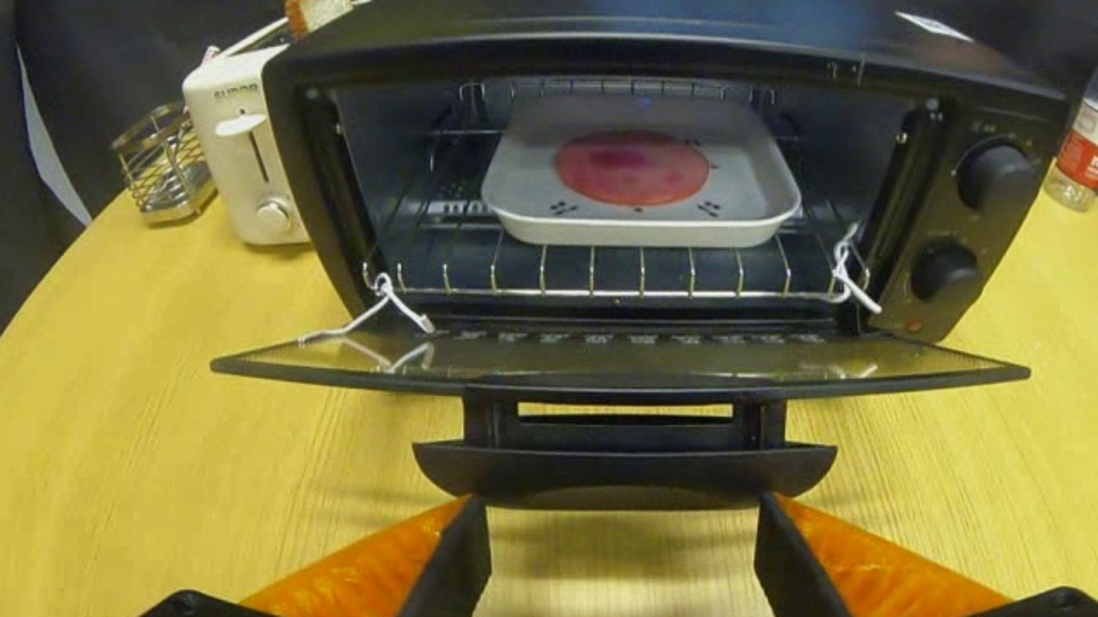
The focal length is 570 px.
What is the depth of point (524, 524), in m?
0.204
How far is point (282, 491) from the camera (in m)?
0.201
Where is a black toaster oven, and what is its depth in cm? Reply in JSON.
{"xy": [559, 289], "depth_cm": 22.9}
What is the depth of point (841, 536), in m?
0.117
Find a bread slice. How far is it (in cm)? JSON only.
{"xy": [329, 7], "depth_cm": 30.5}
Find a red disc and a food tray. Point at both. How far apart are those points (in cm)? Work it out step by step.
Red disc: at (628, 168), depth ≈ 28.1 cm
Food tray: at (735, 206), depth ≈ 25.7 cm
Gap in the image plane ≈ 5.6 cm
Depth gap = 28.1 - 25.7 = 2.4 cm
Total distance = √(gap in the image plane² + depth gap²) = √(5.6² + 2.4²) = 6.1 cm
